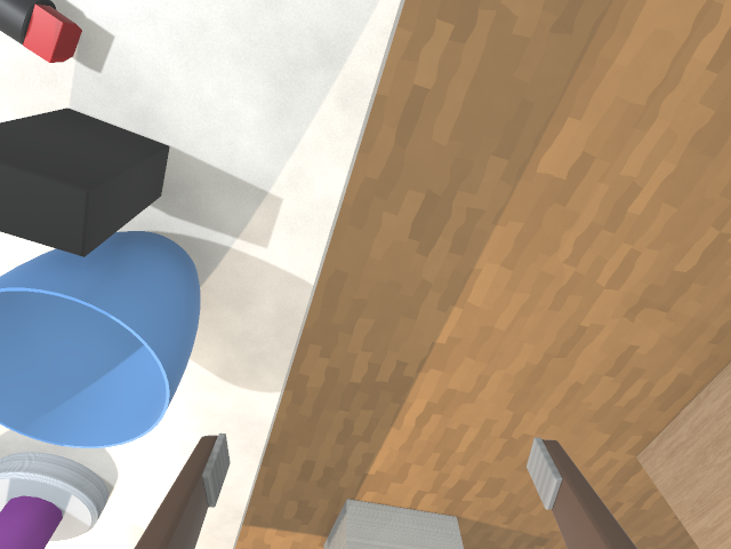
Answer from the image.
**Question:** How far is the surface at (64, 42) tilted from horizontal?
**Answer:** 90°.

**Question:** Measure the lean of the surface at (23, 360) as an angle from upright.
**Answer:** 5°.

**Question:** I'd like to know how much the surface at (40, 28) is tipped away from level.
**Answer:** 0°.

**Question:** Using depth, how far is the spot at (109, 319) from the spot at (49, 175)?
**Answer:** 12 cm.

